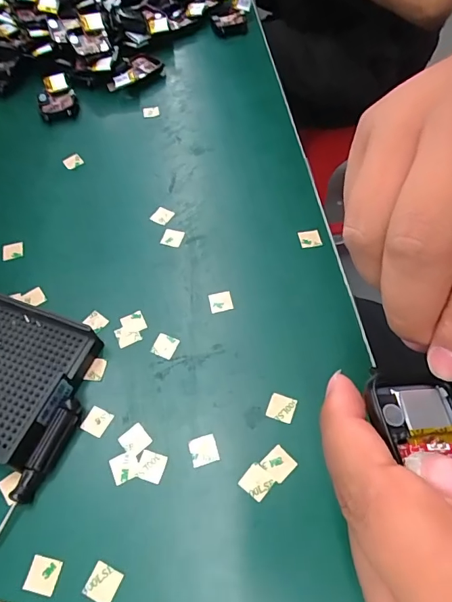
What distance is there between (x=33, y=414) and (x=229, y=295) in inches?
5.68

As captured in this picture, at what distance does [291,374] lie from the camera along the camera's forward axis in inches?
10.55

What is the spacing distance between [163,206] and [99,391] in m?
0.160

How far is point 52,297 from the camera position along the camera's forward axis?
31.2cm

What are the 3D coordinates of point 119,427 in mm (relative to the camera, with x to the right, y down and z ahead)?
(-64, 76, 257)

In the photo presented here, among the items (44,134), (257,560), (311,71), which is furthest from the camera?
(311,71)

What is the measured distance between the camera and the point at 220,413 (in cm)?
25.7

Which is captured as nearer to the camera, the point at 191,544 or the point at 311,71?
the point at 191,544

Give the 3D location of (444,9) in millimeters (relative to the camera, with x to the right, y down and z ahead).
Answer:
(284, -378, 555)

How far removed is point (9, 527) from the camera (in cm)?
23.0

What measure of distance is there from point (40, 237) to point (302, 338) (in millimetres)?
223

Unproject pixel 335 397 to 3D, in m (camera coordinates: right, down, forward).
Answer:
(0.036, 0.032, 0.140)

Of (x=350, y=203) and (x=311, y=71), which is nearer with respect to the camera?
(x=350, y=203)

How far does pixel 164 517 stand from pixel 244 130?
0.332 m

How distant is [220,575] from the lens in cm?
21.3

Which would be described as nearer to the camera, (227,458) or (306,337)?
(227,458)

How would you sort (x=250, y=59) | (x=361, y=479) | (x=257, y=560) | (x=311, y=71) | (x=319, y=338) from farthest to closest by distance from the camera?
(x=311, y=71) > (x=250, y=59) > (x=319, y=338) > (x=257, y=560) > (x=361, y=479)

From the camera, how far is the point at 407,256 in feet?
0.413

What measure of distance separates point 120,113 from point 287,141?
0.558 ft

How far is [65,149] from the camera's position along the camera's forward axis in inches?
15.53

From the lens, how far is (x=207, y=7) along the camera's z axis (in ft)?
1.645

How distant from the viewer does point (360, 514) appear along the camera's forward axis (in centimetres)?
11.3

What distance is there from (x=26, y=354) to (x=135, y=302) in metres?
0.078
